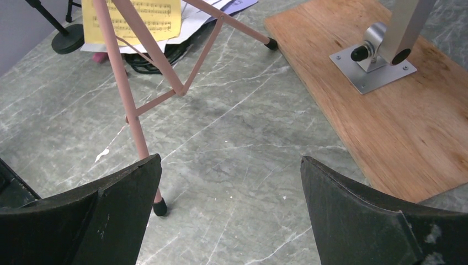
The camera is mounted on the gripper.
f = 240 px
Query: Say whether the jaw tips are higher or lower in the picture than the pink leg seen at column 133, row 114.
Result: lower
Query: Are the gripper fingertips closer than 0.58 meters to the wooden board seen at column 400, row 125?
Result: yes
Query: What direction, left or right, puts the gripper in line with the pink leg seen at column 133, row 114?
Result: left
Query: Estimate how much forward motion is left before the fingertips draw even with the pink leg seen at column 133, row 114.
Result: approximately 12.9 centimeters
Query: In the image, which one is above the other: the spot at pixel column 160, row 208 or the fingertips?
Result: the fingertips
